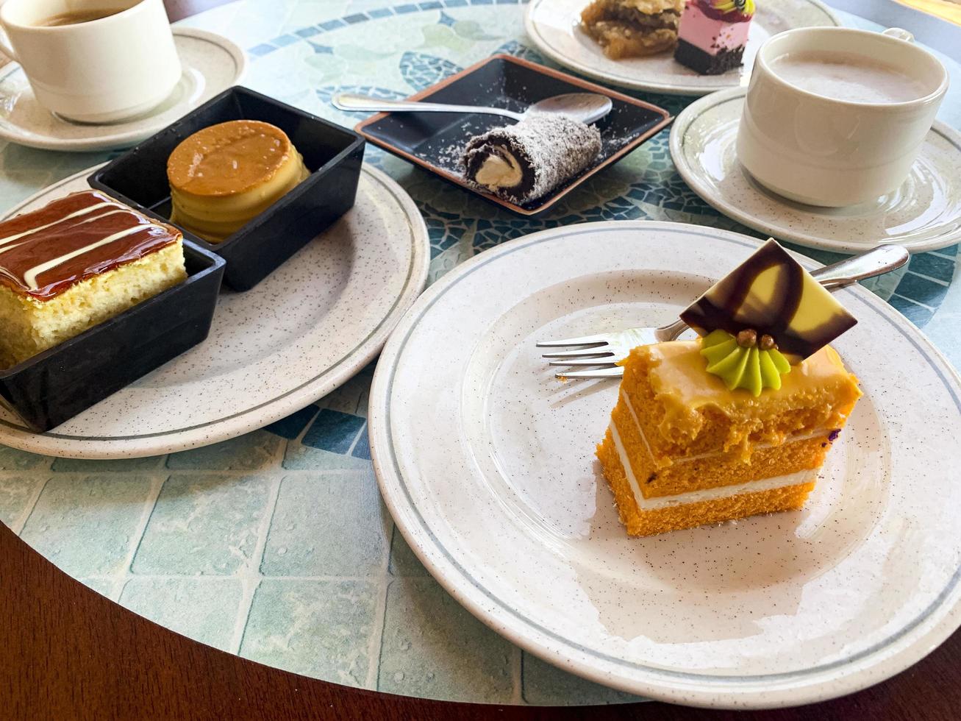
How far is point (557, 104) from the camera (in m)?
0.429
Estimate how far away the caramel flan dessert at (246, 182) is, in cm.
34.5
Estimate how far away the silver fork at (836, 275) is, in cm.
31.0
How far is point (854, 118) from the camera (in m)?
0.344
